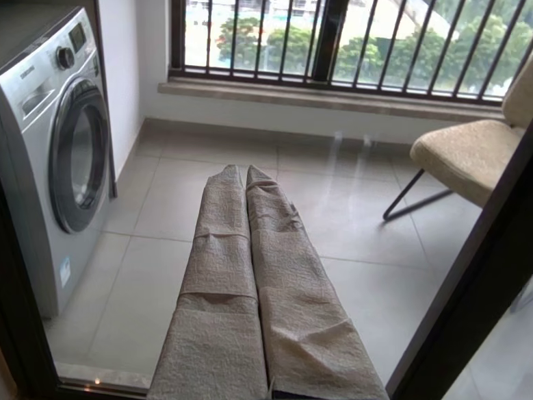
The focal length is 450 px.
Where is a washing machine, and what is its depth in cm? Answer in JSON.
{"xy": [29, 40], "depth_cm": 105.3}
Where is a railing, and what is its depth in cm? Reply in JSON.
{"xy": [421, 27], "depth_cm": 184.4}
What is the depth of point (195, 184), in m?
1.861
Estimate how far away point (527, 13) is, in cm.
174.7
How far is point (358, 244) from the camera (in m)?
1.676
